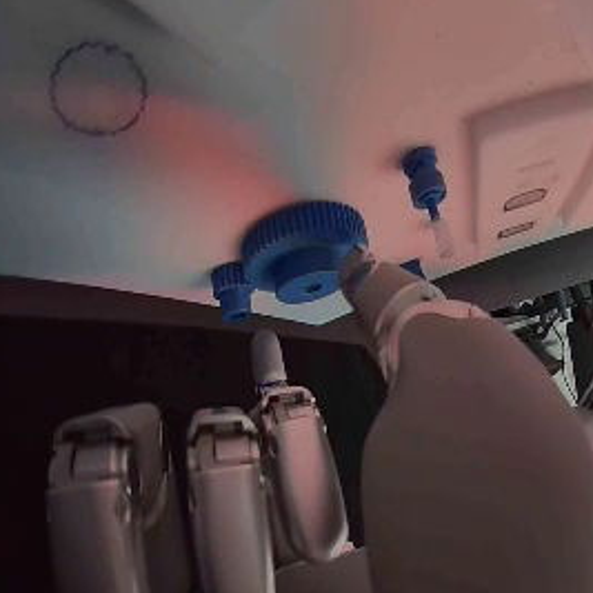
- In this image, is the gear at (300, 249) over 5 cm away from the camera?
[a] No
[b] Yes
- b
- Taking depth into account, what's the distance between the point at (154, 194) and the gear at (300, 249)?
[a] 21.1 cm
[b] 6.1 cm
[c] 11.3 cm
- b
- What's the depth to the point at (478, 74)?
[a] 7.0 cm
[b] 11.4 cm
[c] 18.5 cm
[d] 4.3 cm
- a
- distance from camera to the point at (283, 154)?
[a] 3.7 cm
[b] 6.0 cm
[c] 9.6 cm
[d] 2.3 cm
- c
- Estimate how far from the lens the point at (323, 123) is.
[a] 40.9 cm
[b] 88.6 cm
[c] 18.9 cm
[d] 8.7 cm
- d
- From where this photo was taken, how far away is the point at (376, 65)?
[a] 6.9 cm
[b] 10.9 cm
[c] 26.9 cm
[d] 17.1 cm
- a
